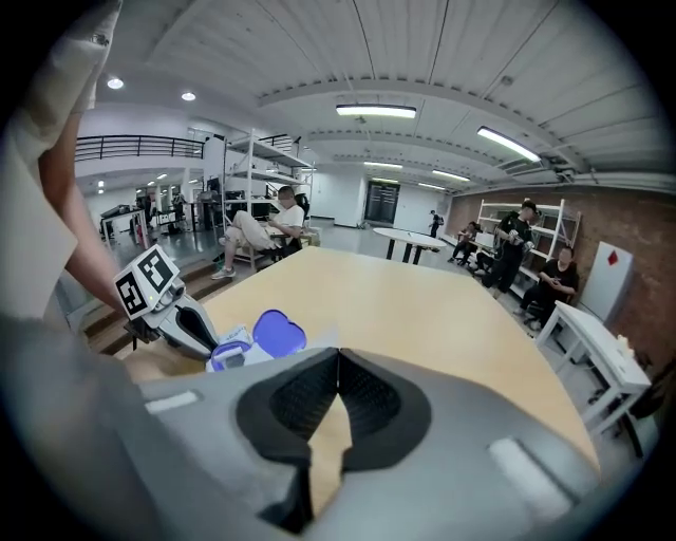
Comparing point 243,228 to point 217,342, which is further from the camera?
point 243,228

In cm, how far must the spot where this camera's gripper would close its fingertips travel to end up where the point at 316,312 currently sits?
31.6

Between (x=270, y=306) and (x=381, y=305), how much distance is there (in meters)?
0.319

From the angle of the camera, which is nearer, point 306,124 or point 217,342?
point 217,342

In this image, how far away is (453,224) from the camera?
5444mm

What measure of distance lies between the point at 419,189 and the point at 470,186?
2.041m

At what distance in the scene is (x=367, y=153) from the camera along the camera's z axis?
4.614 m

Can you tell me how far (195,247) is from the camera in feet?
7.558

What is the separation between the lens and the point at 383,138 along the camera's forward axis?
3.172 m

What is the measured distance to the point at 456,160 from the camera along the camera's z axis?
3428 mm

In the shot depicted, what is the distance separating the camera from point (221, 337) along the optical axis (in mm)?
260

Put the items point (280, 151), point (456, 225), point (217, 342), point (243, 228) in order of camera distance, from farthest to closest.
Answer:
point (456, 225) → point (280, 151) → point (243, 228) → point (217, 342)

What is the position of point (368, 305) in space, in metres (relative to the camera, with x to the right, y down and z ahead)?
(0.086, 0.104, 0.464)

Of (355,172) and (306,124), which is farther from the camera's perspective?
(355,172)

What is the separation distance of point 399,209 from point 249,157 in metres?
5.413

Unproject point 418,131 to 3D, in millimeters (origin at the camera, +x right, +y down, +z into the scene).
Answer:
(1759, -3085, 2645)

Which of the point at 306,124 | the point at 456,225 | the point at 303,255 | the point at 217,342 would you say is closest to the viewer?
the point at 217,342

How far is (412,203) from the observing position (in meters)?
5.548

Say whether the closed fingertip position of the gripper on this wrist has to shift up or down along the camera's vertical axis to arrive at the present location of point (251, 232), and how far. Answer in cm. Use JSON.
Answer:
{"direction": "up", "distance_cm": 48.8}

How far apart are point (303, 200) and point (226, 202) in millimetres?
1351

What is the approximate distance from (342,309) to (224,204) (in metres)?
2.739

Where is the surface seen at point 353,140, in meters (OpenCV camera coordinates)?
(0.357, -3.319, 3.377)

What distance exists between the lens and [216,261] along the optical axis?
223.6 centimetres

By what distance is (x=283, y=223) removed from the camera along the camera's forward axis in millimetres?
1927

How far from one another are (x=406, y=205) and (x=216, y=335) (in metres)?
6.624

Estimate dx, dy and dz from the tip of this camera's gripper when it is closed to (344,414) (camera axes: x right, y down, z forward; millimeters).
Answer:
(15, 159, 82)

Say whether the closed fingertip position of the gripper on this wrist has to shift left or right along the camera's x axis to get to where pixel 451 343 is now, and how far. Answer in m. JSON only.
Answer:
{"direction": "right", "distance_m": 0.287}
